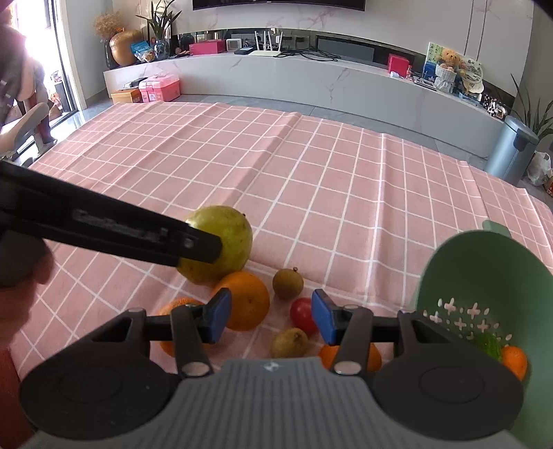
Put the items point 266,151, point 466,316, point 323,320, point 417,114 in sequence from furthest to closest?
point 417,114
point 266,151
point 466,316
point 323,320

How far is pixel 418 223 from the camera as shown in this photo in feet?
0.896

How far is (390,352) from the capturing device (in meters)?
0.173

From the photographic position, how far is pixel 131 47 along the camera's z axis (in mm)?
1540

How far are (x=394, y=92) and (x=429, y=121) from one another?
11.01 inches

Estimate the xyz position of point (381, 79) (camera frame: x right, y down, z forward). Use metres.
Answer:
(0.633, -0.898, 1.217)

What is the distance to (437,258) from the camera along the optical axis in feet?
0.481

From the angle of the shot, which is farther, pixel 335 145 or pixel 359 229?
pixel 335 145

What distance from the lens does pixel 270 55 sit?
53.70 inches

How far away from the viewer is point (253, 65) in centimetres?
141.8

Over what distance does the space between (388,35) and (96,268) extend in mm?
1851

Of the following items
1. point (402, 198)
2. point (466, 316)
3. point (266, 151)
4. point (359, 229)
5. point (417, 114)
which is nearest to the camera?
point (466, 316)

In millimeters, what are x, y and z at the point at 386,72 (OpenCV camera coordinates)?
(714, -1012, 1282)

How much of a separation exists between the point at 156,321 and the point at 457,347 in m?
0.102

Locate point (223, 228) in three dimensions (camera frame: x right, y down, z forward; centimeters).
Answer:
(-3.6, -0.4, 18.6)

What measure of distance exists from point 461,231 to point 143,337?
345 millimetres

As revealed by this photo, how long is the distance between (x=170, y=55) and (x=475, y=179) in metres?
2.245

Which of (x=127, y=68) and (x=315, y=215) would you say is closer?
(x=315, y=215)

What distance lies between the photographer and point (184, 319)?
83mm

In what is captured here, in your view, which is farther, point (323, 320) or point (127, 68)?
point (127, 68)

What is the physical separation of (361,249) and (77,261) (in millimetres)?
310

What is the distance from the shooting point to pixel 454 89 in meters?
1.160

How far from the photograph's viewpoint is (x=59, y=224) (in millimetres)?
63
